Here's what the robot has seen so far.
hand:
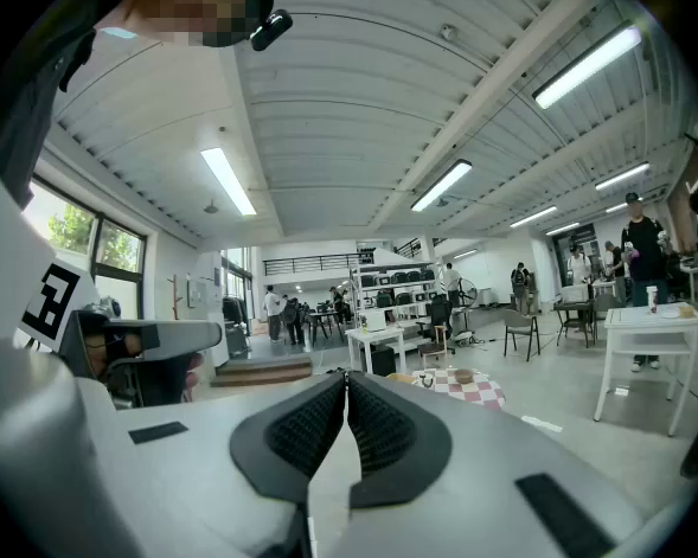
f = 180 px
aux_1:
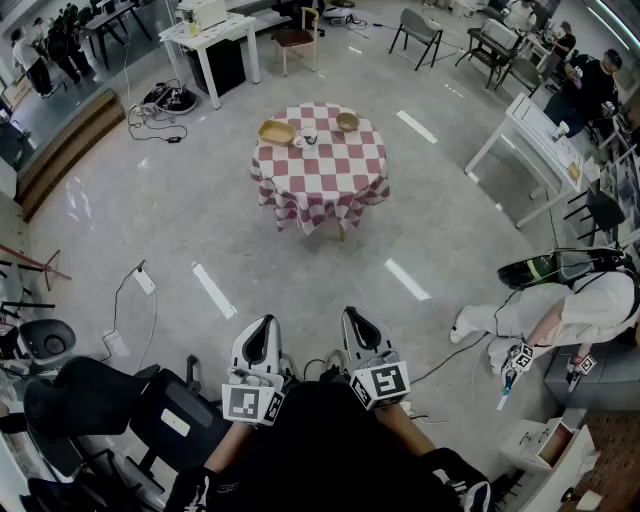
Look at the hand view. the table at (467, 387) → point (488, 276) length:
5.7 m
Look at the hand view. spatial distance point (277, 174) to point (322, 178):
0.6 m
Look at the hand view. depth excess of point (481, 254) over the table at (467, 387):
4.3 m
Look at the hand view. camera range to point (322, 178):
2.3 m
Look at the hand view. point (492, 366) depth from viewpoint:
2.1 m
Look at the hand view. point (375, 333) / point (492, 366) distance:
1.9 m
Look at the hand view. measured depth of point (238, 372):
2.7 m
